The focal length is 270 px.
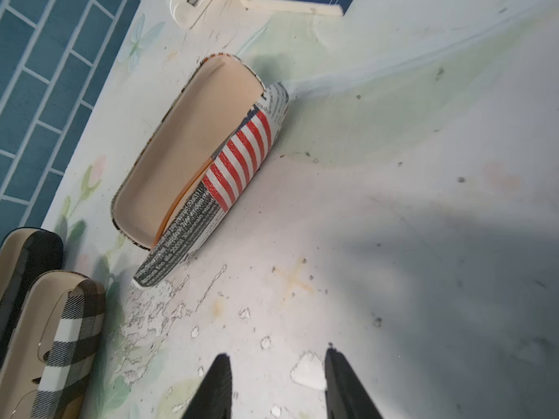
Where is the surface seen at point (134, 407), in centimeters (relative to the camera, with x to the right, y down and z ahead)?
(-11.5, 14.6, 21.6)

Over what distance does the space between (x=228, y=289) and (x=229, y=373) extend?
11.0 cm

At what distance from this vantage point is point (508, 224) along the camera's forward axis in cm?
12.7

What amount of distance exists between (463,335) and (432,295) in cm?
1.9

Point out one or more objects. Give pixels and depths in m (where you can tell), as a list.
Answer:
- flag-print glasses case (204, 158)
- plaid case (66, 335): 0.216 m
- dark case (23, 268): 0.290 m

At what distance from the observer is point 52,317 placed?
0.238 m

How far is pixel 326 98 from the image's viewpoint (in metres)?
0.198

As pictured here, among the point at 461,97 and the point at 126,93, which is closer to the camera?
the point at 461,97

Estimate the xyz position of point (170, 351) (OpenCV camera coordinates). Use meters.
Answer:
(-0.085, 0.103, 0.212)

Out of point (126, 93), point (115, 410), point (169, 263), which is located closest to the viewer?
point (169, 263)

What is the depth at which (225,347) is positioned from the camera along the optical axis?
0.187 metres

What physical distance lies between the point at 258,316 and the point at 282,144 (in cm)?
11.6

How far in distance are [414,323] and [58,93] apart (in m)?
0.588

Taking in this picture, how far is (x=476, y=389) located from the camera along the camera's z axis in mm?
118

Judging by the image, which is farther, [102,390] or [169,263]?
[102,390]

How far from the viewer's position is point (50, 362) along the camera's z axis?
21.2 centimetres

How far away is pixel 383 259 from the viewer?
15.1cm

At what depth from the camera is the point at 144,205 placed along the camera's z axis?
0.728 feet
